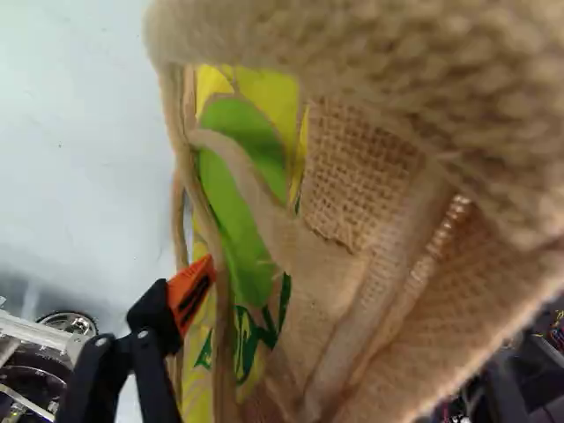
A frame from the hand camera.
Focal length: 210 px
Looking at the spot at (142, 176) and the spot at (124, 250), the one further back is the spot at (124, 250).
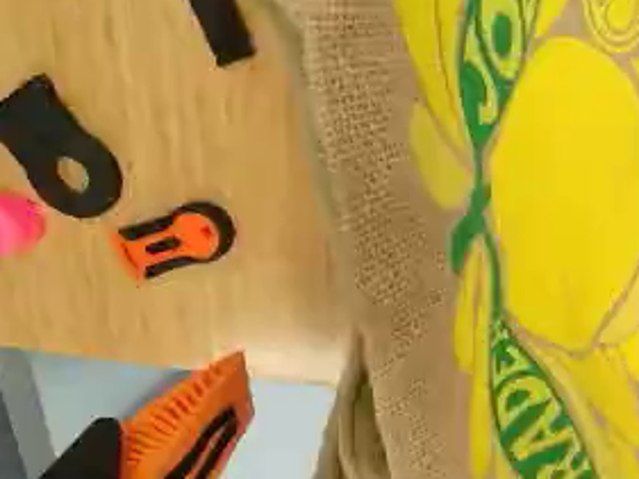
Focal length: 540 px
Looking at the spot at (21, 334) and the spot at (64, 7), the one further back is the spot at (21, 334).
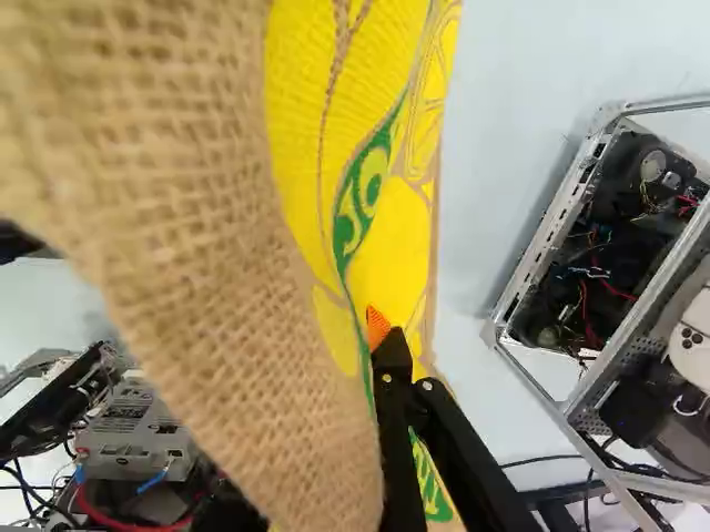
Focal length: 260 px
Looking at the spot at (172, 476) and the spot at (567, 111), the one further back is the spot at (567, 111).
